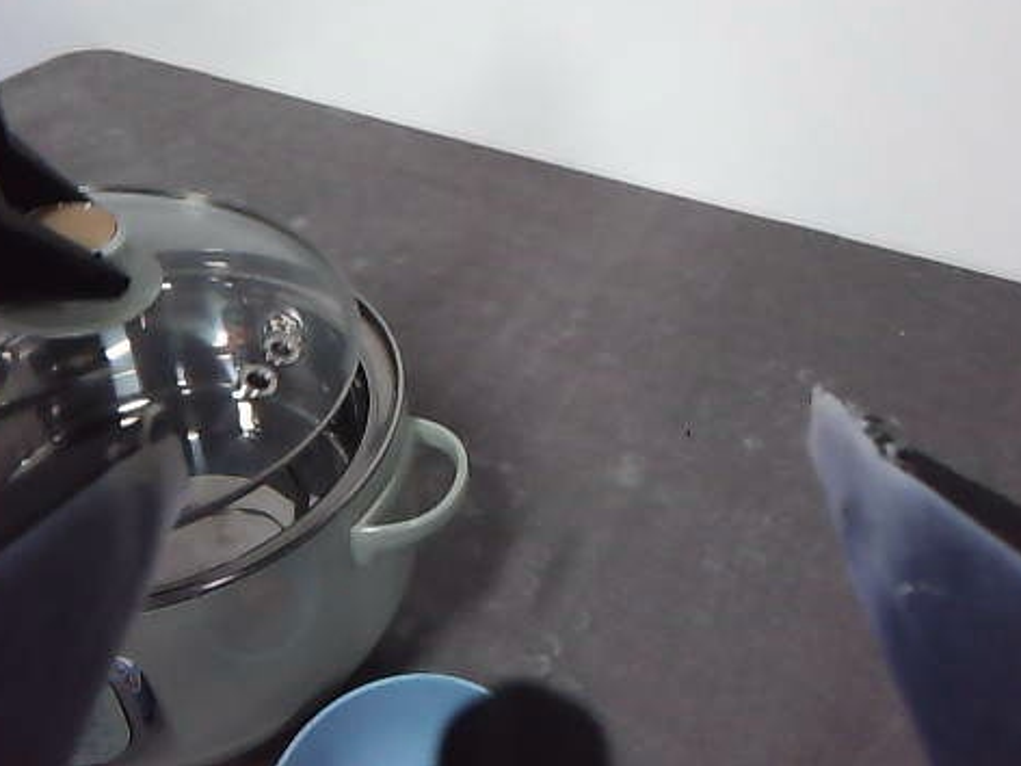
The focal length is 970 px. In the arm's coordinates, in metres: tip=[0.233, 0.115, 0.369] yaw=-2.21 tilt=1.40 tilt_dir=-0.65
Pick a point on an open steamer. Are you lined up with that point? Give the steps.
Open steamer: pixel (297, 598)
Spot straight below the gripper: below the image
Gap right in the image ≈ -0.064 m
Gap up in the image ≈ 0.164 m
Image right, in the arm's axes = (cos(yaw), sin(yaw)) = (cos(-2.21), sin(-2.21)) = (-0.597, -0.803)
Image up, in the arm's axes = (-sin(yaw), cos(yaw)) = (0.803, -0.597)
Move = gap right × image right + gap up × image up = -0.064 × (-0.597, -0.803) + 0.164 × (0.803, -0.597) = (0.170, -0.047) m
Goal = tip + move = (0.233, 0.115) + (0.170, -0.047) = (0.403, 0.068) m
Distance to move = √(0.170² + (-0.047)²) = 0.176 m
Lined up (within 0.02 m)? 0.176 ≥ 0.02, so no
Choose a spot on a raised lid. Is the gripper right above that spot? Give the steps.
Raised lid: pixel (210, 338)
Spot straight below the gripper: below the image
Gap right in the image ≈ -0.139 m
Gap up in the image ≈ 0.325 m
Image right, in the arm's axes = (cos(yaw), sin(yaw)) = (cos(-2.21), sin(-2.21)) = (-0.597, -0.803)
Image up, in the arm's axes = (-sin(yaw), cos(yaw)) = (0.803, -0.597)
Move = gap right × image right + gap up × image up = -0.139 × (-0.597, -0.803) + 0.325 × (0.803, -0.597) = (0.344, -0.082) m
Goal = tip + move = (0.233, 0.115) + (0.344, -0.082) = (0.577, 0.033) m
Distance to move = √(0.344² + (-0.082)²) = 0.354 m
Lined up (within 0.02 m)? 0.354 ≥ 0.02, so no
